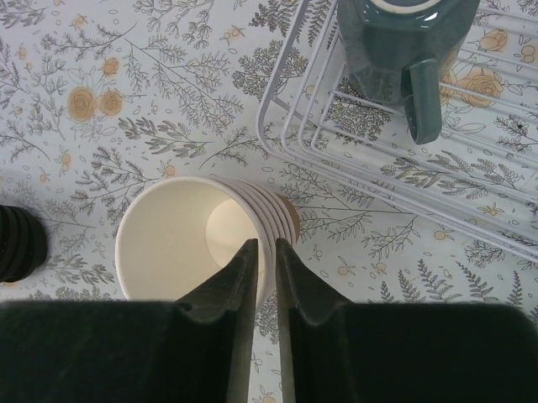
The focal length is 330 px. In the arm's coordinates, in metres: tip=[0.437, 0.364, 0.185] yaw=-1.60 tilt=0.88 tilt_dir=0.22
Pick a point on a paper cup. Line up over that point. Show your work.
Paper cup: at (183, 228)
Spot straight below the gripper: (318, 221)
Error right in the image ~ -0.070 m
Error up in the image ~ 0.002 m
Image right, in the arm's axes = (cos(yaw), sin(yaw)) = (cos(-1.60), sin(-1.60)) = (-0.029, -1.000)
Image up, in the arm's axes = (-sin(yaw), cos(yaw)) = (1.000, -0.029)
Move = error right * image right + error up * image up = -0.070 * (-0.029, -1.000) + 0.002 * (1.000, -0.029) = (0.004, 0.070) m
Goal = tip + move = (0.437, 0.364) + (0.004, 0.070) = (0.441, 0.434) m
Distance to move = sqrt(0.004**2 + 0.070**2) = 0.070 m
Lined up to begin with (within 0.02 m)? 0.070 >= 0.02, so no
